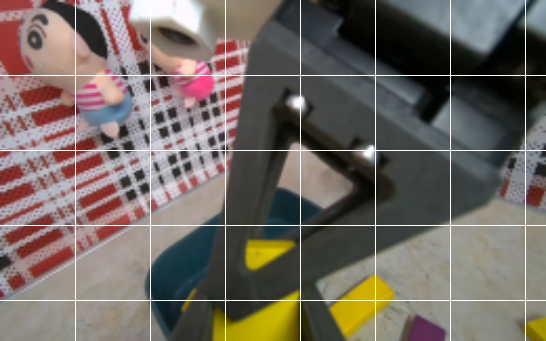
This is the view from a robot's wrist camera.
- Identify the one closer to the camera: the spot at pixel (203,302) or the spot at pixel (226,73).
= spot at pixel (203,302)
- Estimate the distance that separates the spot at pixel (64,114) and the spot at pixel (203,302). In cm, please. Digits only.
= 49.8
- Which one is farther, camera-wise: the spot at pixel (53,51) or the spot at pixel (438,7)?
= spot at pixel (53,51)
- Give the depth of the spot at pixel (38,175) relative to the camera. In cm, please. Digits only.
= 41.3
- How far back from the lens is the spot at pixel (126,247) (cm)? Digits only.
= 45.7
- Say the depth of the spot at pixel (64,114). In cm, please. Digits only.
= 41.0
